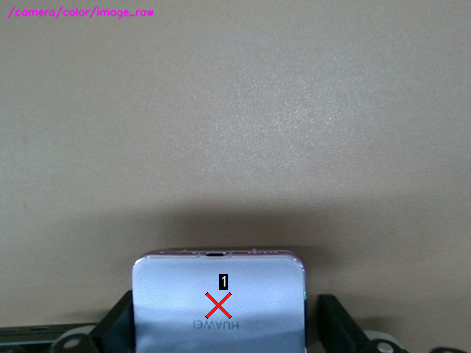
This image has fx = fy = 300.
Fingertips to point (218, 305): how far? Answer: Roughly 0.042m.
